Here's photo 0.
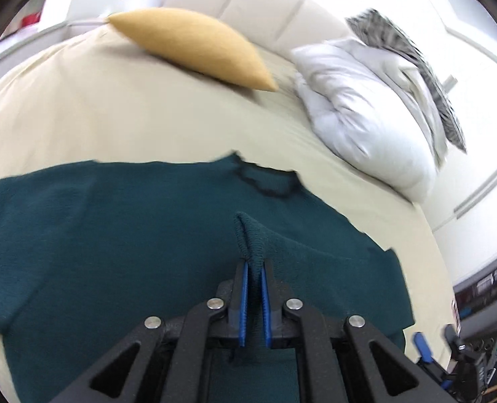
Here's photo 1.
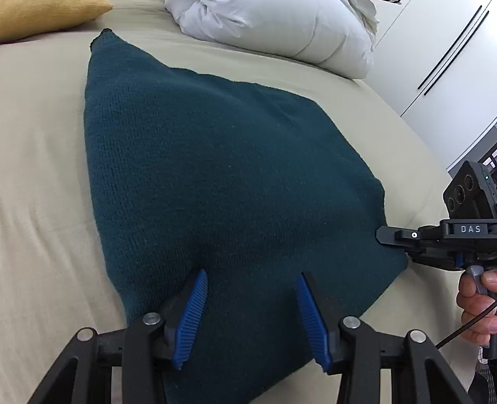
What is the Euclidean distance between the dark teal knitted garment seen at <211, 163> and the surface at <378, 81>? That's roughly 175.0 centimeters.
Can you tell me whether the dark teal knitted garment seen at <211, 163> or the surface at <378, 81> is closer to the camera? The dark teal knitted garment seen at <211, 163> is nearer the lens.
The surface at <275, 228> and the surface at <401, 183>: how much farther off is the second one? It's 21.4 centimeters farther away.
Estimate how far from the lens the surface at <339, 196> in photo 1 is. The depth is 18.7 centimeters.
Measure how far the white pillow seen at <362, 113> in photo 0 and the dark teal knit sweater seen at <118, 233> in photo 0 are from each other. It comes to 49.2 centimeters.
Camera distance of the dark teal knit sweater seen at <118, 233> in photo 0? Estimated at 13.1 centimeters.
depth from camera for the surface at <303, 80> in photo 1 Close to 41.1 centimeters.
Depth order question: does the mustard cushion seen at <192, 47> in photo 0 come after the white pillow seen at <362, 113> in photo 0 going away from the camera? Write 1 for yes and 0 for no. 0
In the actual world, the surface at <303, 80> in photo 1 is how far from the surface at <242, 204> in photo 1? roughly 38.7 centimeters
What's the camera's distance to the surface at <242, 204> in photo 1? It's 13.1 centimeters away.
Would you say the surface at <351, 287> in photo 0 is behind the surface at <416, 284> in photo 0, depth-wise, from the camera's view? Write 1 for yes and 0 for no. 0
